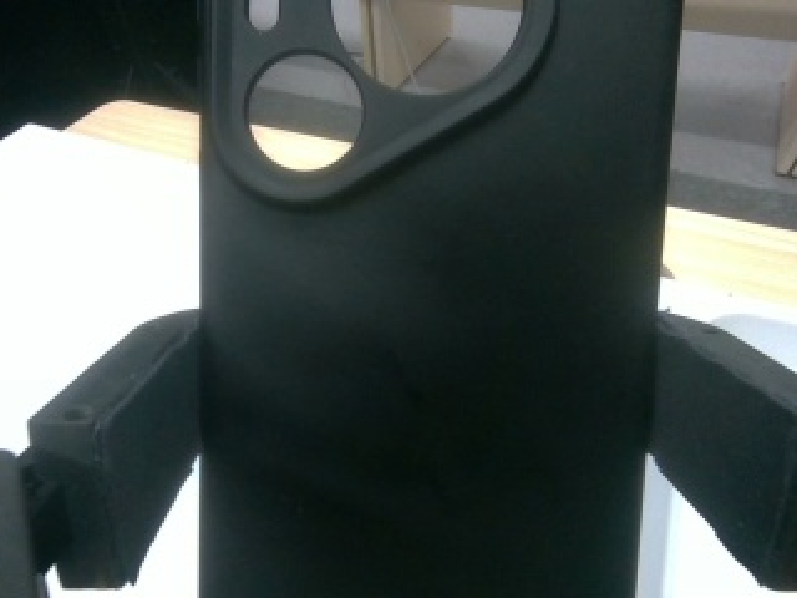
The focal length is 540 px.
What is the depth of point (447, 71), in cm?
194.0
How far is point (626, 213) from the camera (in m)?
0.08
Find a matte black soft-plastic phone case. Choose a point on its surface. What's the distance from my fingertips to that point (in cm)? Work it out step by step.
Where the fingertips would meet: pixel (415, 330), depth: about 11.2 cm
Matte black soft-plastic phone case: pixel (429, 277), depth: about 7.8 cm
Ahead = object depth - fingertip depth = 7.8 - 11.2 = -3.4 cm
Right of the fingertips: about -0.1 cm
Down from the fingertips: about -1.0 cm
Total distance = sqrt(ahead^2 + right^2 + down^2) = sqrt((-3.4)^2 + (-0.1)^2 + (-1.0)^2) = 3.5 cm
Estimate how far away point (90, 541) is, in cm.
6.2
